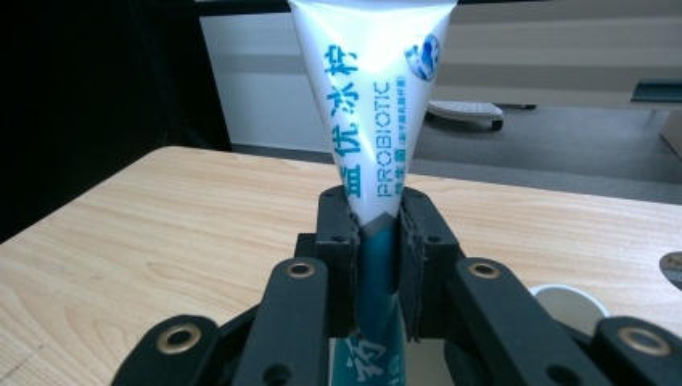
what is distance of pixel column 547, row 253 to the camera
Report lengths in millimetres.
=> 258 millimetres
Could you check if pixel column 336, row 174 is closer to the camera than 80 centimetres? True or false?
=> true
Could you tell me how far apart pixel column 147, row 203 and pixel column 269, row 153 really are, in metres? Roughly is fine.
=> 1.35 metres
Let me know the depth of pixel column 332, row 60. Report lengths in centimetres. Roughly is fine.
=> 8 centimetres
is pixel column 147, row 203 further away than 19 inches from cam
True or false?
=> false
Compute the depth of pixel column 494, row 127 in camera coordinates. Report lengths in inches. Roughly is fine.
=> 72 inches
